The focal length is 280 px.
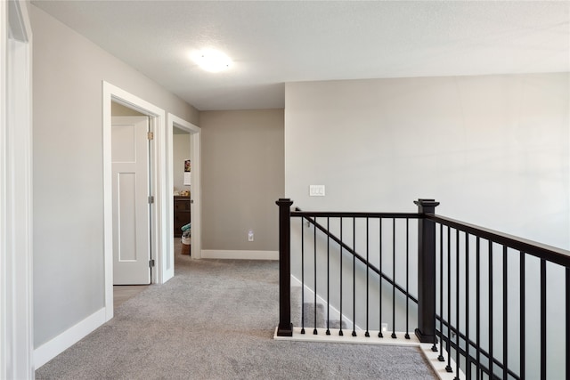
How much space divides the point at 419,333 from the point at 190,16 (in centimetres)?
263

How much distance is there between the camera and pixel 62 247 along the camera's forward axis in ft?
6.23

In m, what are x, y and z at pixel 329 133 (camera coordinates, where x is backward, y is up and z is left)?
(-3.13, 0.62, -0.49)

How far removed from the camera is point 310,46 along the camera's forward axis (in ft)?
7.51

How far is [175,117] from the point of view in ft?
11.4

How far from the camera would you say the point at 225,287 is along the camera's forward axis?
121 inches

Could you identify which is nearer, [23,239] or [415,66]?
[23,239]

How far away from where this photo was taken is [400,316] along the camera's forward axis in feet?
10.0

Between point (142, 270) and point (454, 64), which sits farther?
point (142, 270)

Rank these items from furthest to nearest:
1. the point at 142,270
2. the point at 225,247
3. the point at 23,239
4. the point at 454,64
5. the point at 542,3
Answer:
the point at 225,247
the point at 142,270
the point at 454,64
the point at 542,3
the point at 23,239

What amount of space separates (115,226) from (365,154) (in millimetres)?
2896

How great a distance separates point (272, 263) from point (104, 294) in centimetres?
217

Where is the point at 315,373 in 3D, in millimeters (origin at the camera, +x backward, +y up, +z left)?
(-1642, -1061, -178)

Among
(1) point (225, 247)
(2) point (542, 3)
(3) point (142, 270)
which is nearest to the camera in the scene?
(2) point (542, 3)

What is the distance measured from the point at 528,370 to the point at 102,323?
4.09 m

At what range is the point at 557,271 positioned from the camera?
283cm

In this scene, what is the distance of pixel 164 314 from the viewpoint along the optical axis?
7.89ft

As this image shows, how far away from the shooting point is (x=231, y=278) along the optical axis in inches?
133

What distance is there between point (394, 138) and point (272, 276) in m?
2.13

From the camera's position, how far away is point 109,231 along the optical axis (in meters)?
2.35

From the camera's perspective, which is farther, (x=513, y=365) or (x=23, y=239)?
(x=513, y=365)

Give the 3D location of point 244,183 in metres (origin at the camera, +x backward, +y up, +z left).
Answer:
(-4.27, 0.09, 0.61)

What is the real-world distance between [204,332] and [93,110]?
188 centimetres
